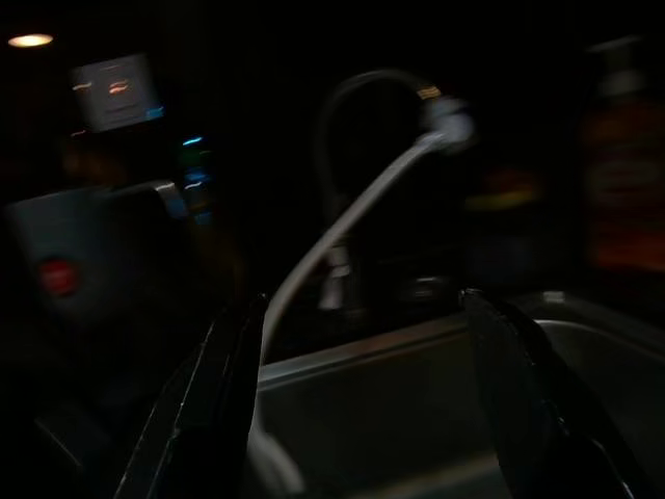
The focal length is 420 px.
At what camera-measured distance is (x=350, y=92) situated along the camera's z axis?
47.6 centimetres

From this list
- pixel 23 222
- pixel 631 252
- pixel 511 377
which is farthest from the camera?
pixel 631 252

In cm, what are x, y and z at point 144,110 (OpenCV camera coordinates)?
(-23.8, -16.2, 53.1)

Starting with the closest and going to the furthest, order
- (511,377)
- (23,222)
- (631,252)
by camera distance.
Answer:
(511,377), (23,222), (631,252)

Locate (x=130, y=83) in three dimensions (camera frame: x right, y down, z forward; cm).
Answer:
(-25.2, -19.3, 52.4)

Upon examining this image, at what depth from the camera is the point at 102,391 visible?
460 mm

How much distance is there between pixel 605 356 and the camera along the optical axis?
0.442 meters

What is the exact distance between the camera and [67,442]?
414mm

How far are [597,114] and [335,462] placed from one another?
0.509 metres

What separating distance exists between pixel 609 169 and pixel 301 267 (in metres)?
0.370

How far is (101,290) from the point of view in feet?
1.412

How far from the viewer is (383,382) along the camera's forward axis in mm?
501

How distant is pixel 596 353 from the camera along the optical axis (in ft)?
1.480

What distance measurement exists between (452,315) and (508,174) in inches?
7.53

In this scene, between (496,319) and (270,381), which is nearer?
(496,319)

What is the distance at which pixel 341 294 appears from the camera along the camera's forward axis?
20.93 inches

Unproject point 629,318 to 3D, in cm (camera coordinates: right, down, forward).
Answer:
(30.2, 8.1, 43.3)

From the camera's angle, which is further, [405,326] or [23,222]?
[405,326]

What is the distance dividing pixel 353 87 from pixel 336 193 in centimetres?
12.6

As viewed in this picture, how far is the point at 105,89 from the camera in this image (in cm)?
52.2

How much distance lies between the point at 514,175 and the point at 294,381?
368 mm

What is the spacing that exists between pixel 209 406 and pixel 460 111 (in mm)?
425
